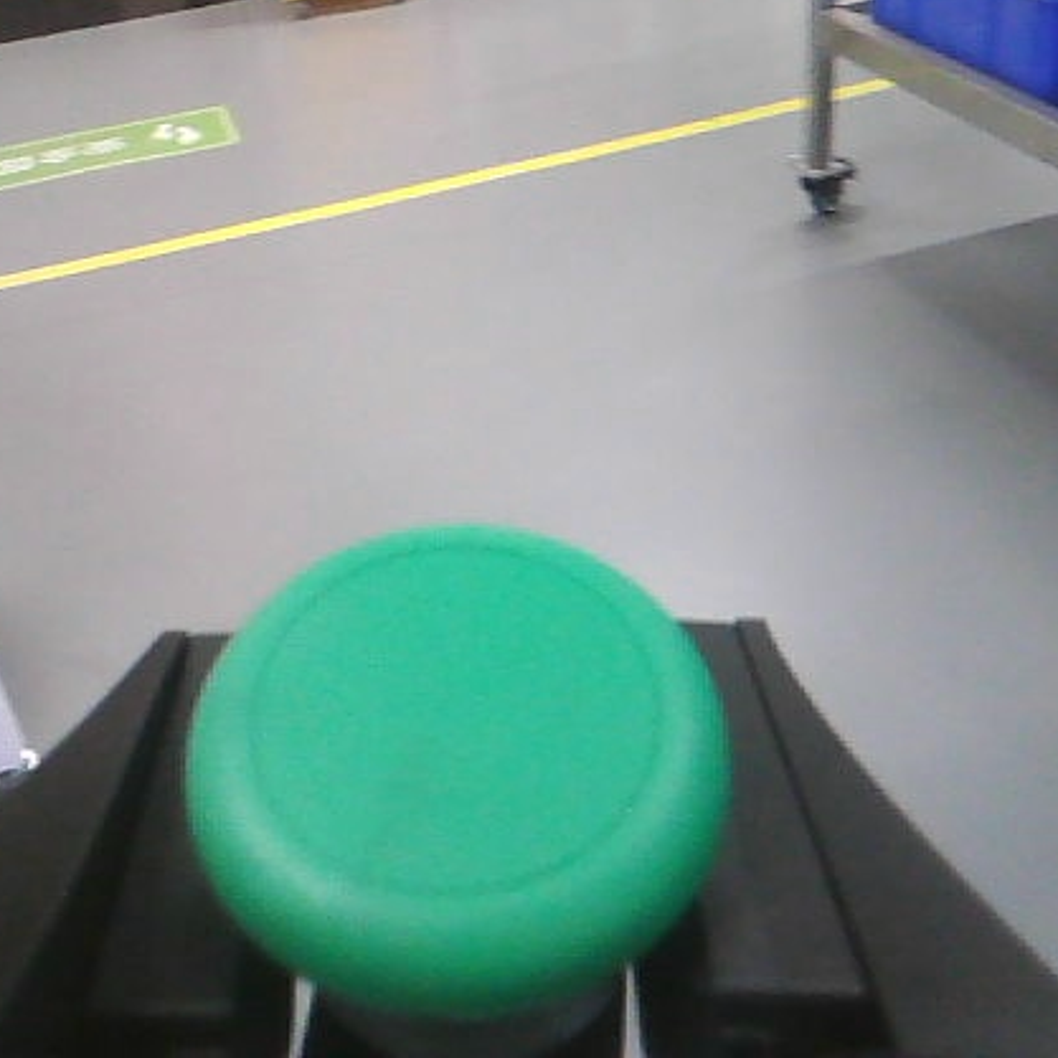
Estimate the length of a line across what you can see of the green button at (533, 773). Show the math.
Physical size ~ 3.5 cm
Edge pixels: (189, 773), (726, 773)
Size in pixels = 726 - 189 = 537 px
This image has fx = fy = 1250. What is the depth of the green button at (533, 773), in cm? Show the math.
Depth = focal length * physical size / size in pixels = 1250 * 3.5 / 537 = 8.1 cm
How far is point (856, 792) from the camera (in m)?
0.09
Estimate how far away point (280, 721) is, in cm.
8.4
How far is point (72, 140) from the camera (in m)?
3.16
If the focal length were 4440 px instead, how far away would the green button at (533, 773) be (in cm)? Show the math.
Depth = focal length * physical size / size in pixels = 4440 * 3.5 / 537 = 28.9 cm
